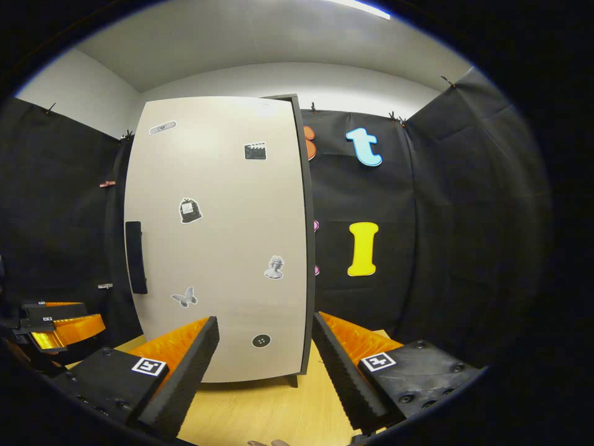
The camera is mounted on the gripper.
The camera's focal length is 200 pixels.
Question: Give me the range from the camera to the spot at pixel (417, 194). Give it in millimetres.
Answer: 946

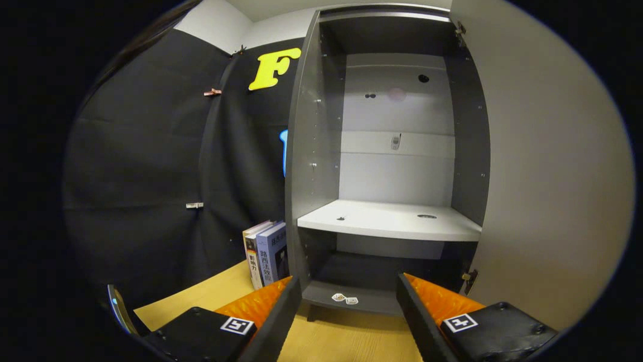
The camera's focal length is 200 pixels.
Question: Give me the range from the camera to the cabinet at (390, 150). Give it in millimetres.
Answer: 513

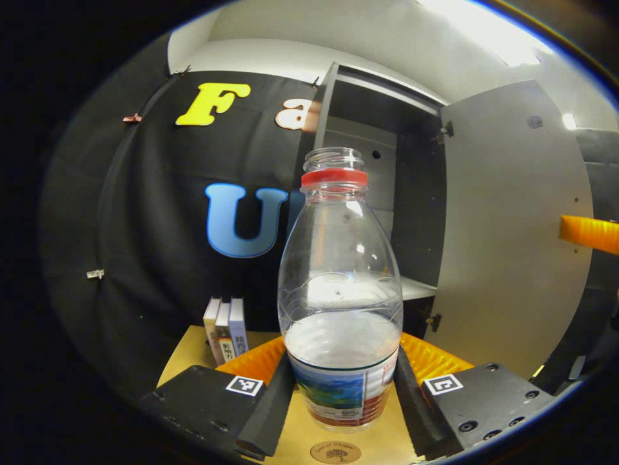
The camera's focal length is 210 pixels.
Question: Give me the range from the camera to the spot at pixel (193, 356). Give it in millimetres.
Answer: 479

